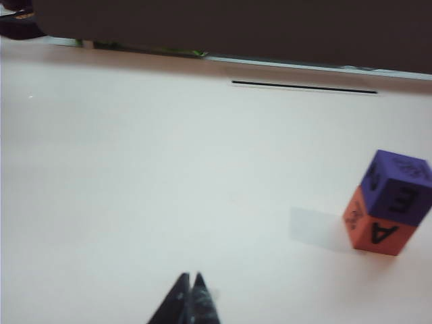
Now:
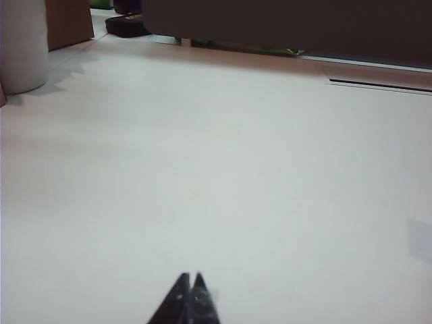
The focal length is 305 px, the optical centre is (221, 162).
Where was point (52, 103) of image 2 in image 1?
out of view
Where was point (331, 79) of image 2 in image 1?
[233, 81]
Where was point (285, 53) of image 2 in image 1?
[191, 55]
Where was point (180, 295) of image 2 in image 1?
on the gripper
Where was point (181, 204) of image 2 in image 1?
[88, 222]
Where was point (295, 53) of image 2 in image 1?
[200, 54]
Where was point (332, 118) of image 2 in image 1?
[233, 120]
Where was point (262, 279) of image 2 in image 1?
[167, 281]
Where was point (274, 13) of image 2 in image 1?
[176, 16]
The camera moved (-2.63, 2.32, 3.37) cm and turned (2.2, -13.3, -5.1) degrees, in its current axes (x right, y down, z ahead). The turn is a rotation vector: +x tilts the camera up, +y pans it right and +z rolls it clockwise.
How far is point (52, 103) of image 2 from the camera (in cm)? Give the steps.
Same point in image 1: out of view, so can't triangulate
Depth by eye ≈ 44.6 cm
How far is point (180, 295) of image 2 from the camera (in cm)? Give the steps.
Same point in image 1: it moves with the camera, so can't triangulate
Depth by eye ≈ 8.5 cm
